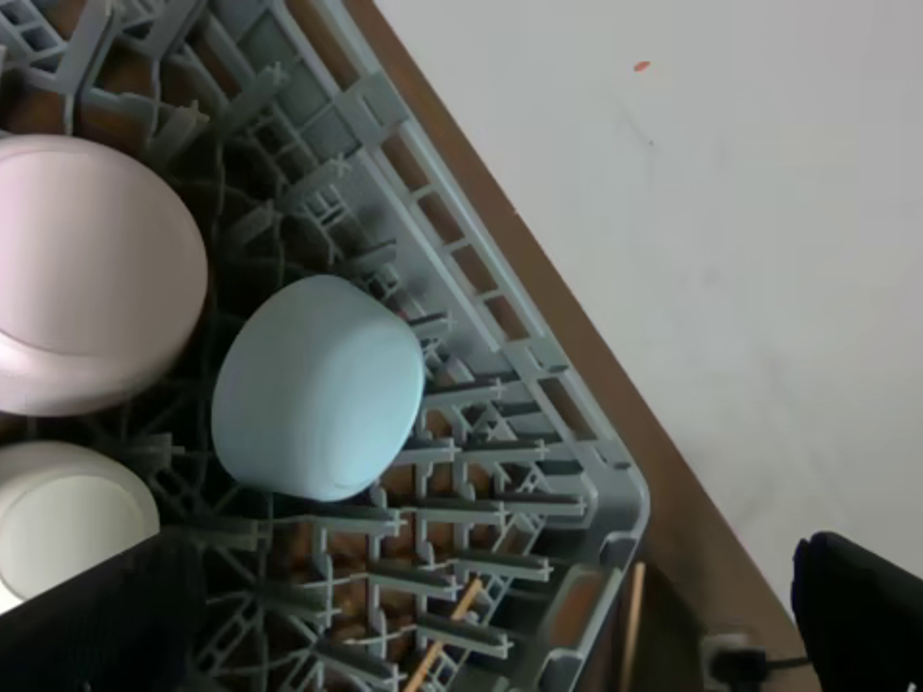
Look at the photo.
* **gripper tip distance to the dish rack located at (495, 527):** 0.395 m.
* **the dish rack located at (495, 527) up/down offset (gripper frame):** 0.261 m down.
